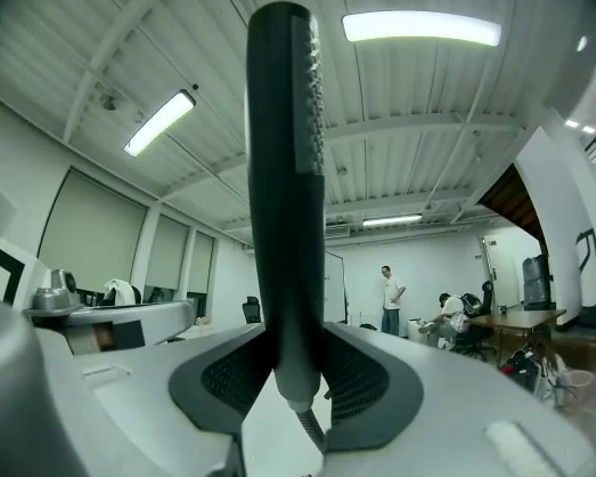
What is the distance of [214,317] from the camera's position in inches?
141.71

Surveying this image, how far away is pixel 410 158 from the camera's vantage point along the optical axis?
199.3 centimetres

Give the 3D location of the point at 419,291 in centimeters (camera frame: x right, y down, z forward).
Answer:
(290.5, 126.3, 346.8)

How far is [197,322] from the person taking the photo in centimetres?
322.3

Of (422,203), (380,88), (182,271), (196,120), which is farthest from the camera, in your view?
(182,271)

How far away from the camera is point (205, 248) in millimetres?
3916

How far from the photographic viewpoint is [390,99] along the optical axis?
4.238 feet

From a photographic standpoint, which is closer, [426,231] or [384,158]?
[384,158]

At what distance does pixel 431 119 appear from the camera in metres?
1.287

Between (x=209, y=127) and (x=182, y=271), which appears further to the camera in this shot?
(x=182, y=271)

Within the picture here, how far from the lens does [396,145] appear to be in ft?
6.015

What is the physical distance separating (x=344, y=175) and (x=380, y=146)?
2.270ft

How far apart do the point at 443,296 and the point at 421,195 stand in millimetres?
1873

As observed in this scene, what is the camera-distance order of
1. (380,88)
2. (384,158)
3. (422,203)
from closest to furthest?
(380,88) < (384,158) < (422,203)

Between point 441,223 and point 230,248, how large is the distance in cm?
553.3

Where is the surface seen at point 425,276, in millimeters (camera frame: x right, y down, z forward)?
(3089, 923, 3520)

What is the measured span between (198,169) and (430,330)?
4326 millimetres

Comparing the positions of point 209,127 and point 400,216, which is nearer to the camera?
point 209,127

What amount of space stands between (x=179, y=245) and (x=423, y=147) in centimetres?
457.3

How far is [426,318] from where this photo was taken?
3.200 m

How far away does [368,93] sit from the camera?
1.264 metres

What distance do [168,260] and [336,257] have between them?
3.170 meters

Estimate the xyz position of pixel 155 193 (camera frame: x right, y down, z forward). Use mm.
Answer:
(-2485, -788, 2441)
